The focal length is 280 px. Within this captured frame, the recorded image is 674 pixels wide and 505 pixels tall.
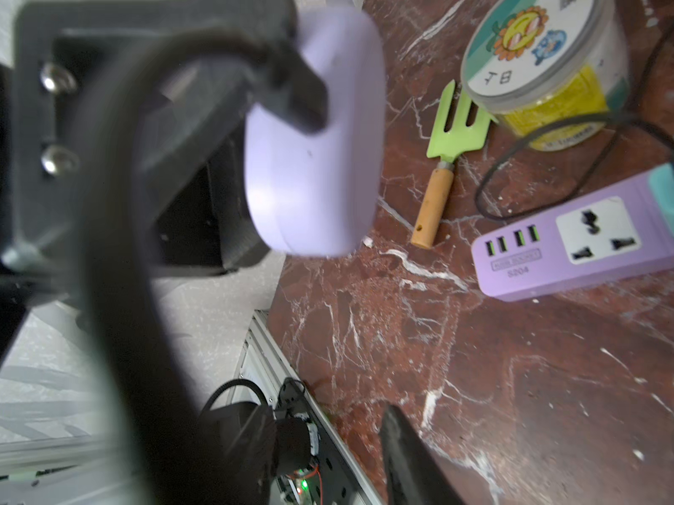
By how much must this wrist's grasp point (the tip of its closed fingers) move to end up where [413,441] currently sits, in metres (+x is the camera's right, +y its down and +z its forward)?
(0.024, -0.005, -0.019)

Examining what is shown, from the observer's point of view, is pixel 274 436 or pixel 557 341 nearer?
pixel 274 436

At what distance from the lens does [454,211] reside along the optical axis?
307 millimetres

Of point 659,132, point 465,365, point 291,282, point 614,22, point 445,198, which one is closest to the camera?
point 614,22

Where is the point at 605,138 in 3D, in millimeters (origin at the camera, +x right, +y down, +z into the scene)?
(200, -80, 222)

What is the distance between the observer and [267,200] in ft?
0.21

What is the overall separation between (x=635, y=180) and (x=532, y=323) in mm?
110

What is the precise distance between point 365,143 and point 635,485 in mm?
254

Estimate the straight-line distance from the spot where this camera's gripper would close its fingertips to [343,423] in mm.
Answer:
314

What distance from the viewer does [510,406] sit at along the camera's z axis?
23.2 centimetres

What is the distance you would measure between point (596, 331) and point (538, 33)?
18.9 centimetres

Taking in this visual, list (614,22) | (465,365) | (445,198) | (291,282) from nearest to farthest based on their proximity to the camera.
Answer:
(614,22), (465,365), (445,198), (291,282)

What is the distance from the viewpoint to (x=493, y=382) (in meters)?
0.24

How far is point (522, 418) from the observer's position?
0.23 metres

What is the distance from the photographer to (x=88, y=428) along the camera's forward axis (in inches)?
20.97

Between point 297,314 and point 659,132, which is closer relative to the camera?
point 659,132

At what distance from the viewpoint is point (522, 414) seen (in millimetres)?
225

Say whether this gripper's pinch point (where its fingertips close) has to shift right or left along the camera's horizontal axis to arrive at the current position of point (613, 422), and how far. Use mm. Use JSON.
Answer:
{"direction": "right", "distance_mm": 180}

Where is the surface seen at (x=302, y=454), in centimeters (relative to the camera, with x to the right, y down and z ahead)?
(-4.6, 24.9, 37.2)

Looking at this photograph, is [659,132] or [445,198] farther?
[445,198]

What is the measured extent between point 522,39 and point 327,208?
0.22 metres

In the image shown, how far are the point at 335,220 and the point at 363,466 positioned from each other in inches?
14.08

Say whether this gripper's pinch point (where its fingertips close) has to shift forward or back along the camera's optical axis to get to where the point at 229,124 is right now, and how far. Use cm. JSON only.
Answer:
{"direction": "back", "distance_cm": 3.2}

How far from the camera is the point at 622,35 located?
193 mm

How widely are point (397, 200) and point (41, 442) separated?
0.74 metres

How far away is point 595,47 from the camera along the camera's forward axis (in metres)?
0.18

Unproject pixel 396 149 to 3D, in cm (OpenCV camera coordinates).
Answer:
(8.1, -13.2, 39.7)
